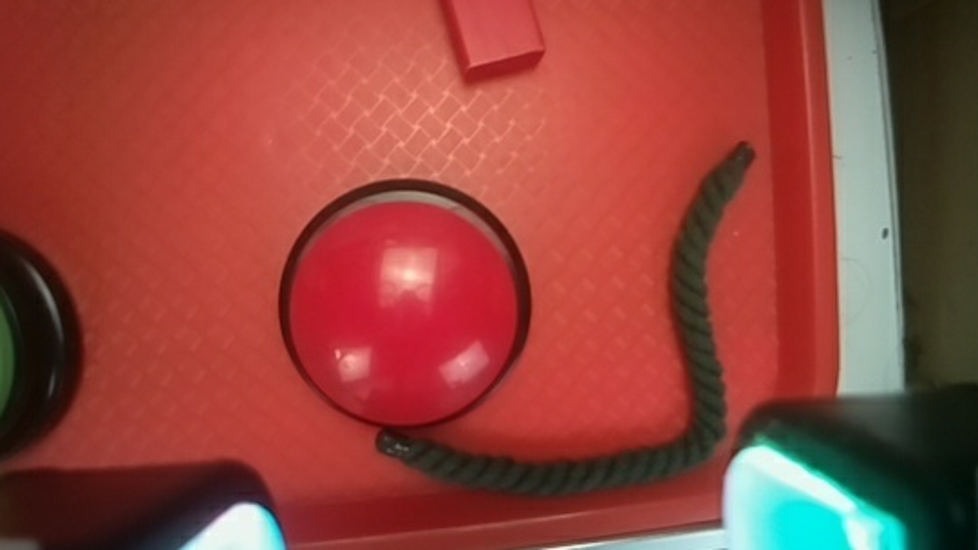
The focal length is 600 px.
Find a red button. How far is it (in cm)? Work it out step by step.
Location: (404, 288)
Edge pixels: (282, 304), (528, 304)
Size in the image = 528 − 282 = 246 px
Actual size ≈ 7.5 cm
Depth = focal length × actual size ÷ size in the image = 600 × 7.5 ÷ 246 = 18.3 cm
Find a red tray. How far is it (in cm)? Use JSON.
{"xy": [206, 40], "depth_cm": 19.6}
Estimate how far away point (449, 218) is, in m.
0.177
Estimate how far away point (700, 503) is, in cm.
21.5
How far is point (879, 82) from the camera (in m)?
0.237
